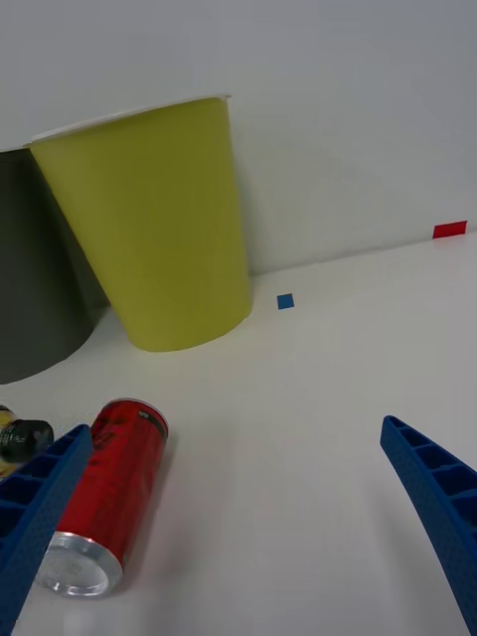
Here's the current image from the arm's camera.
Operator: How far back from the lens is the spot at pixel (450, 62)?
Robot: Maybe 45.5 centimetres.
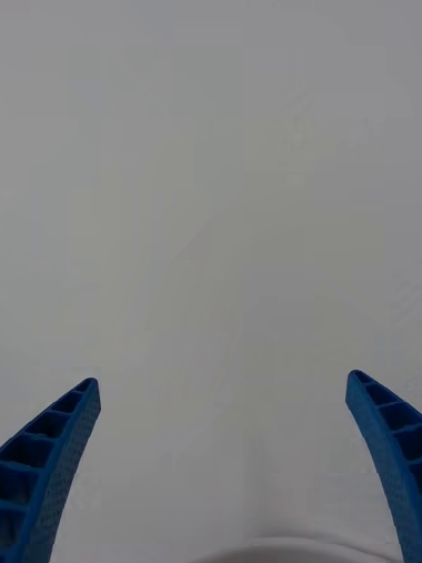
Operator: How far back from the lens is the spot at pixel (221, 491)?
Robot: Maybe 25.2 centimetres.
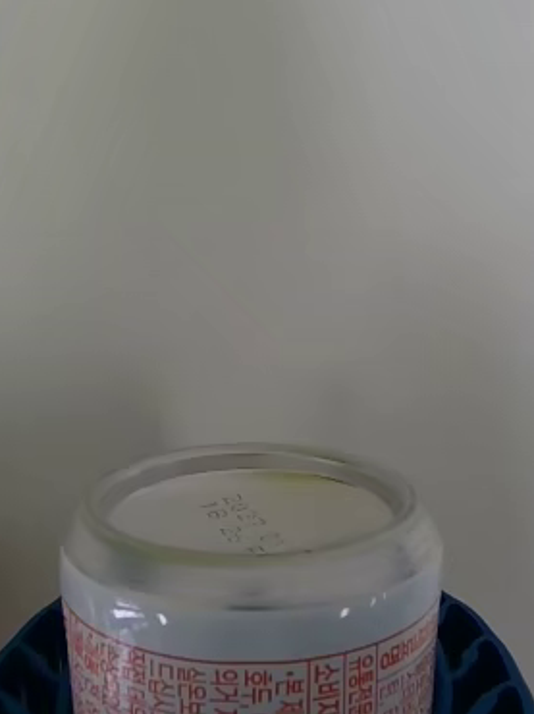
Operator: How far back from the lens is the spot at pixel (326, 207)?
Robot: Maybe 16.2 centimetres.
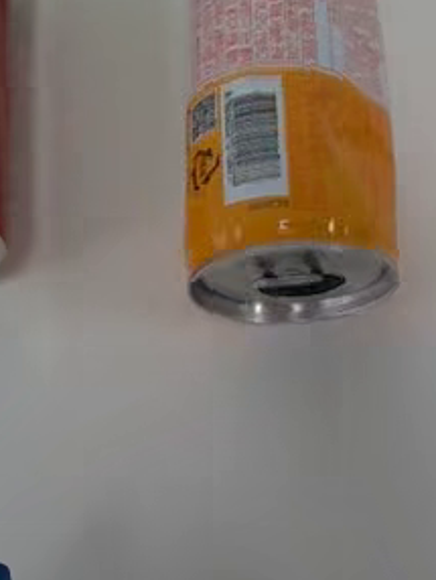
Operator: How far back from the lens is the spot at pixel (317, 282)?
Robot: Maybe 20.0 centimetres.
